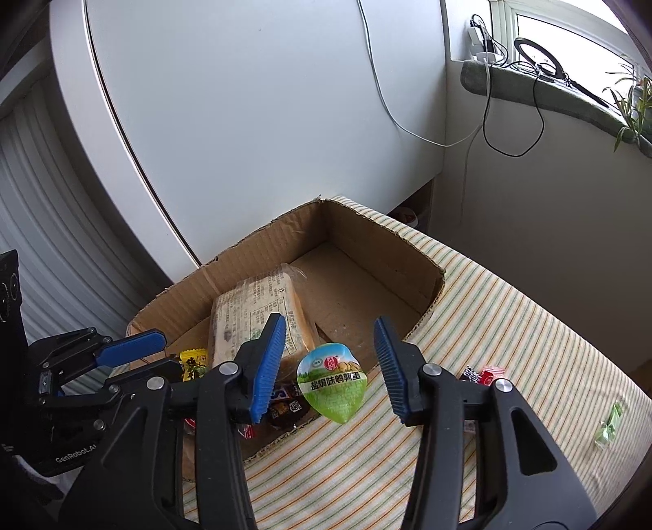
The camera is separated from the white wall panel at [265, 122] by 254 mm.
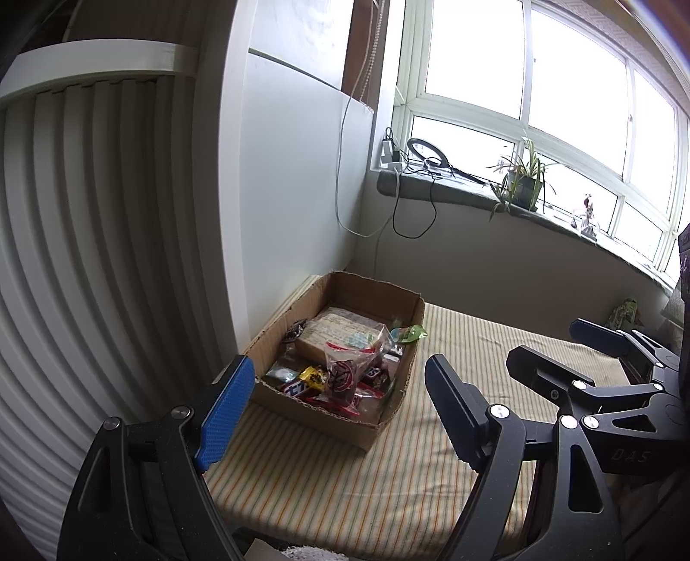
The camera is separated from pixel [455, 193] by 732 mm.
